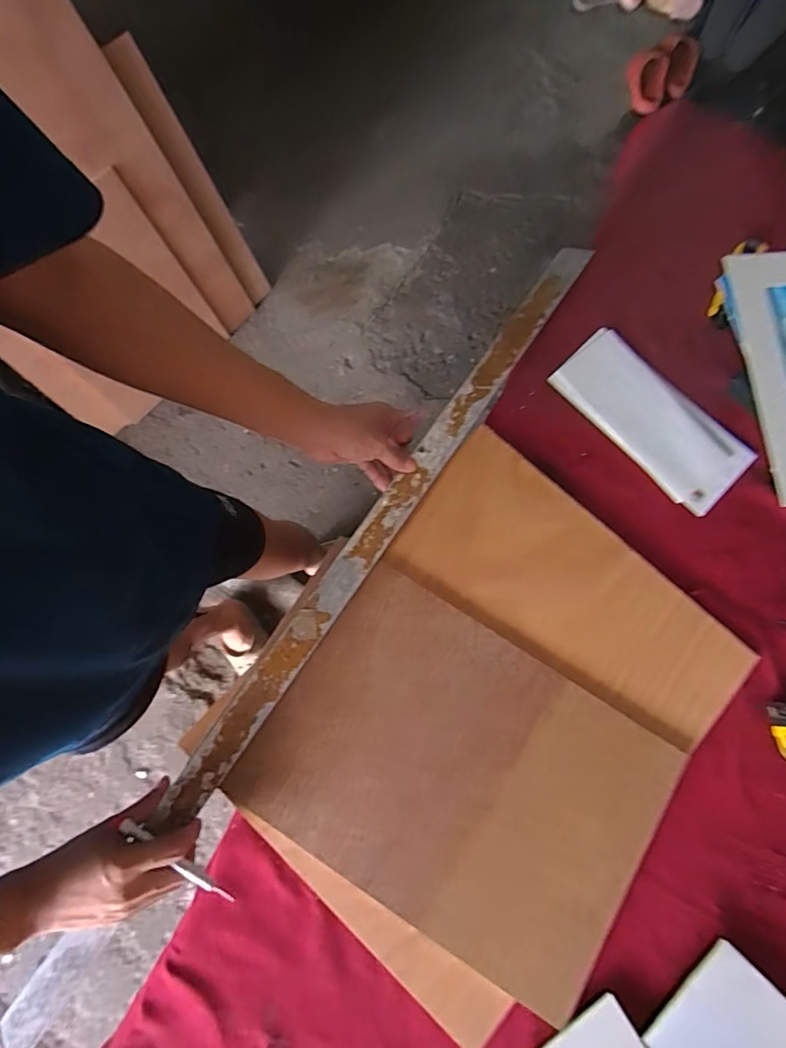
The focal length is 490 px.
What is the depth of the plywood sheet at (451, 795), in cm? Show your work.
Opposite edges: (288, 688), (623, 896)
Real size ≈ 39.8 cm
Apparent size = √((623 − 288)² + (896 − 688)²) = 394 px
Distance = focal length × real size / apparent size = 490 × 39.8 / 394 = 49.5 cm
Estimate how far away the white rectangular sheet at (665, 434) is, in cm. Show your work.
Opposite edges: (575, 351), (729, 490)
Real size ≈ 25.2 cm
Apparent size = √((729 − 575)² + (490 − 351)²) = 207 px
Distance = focal length × real size / apparent size = 490 × 25.2 / 207 = 59.7 cm
